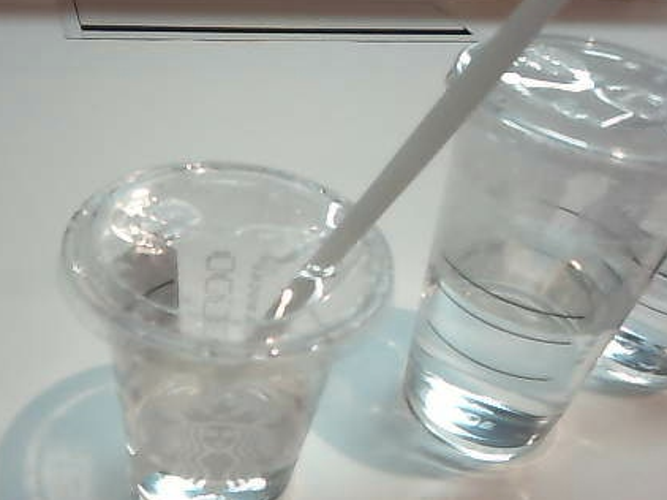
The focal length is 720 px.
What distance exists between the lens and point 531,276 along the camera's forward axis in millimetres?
236

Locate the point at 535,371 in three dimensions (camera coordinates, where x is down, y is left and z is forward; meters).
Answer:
(0.043, -0.072, 0.260)

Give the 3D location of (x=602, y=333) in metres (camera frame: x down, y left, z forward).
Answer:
(0.029, -0.093, 0.255)

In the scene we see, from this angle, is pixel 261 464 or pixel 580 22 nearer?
pixel 261 464

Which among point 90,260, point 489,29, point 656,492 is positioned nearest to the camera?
point 90,260

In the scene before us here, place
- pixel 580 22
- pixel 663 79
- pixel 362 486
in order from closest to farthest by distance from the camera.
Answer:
pixel 663 79 < pixel 362 486 < pixel 580 22

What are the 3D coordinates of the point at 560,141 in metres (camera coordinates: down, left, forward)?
(-0.030, -0.063, 0.208)

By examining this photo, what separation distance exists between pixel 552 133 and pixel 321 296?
7.9 centimetres

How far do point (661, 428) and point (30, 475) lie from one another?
0.268 metres

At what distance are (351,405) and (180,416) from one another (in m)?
0.119

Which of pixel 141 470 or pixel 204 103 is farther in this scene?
pixel 204 103

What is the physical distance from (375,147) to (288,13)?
0.270 m

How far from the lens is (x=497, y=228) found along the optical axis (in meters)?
0.234

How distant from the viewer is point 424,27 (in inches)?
29.20

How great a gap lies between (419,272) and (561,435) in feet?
0.390

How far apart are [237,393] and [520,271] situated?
101mm

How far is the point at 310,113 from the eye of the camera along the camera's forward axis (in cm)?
54.6

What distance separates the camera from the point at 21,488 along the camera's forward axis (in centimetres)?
24.8

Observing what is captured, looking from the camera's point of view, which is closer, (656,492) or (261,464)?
(261,464)

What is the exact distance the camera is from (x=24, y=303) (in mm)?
327

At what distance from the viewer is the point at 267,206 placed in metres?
0.226

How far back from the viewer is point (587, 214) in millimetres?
218

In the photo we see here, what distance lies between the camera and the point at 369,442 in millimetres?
293
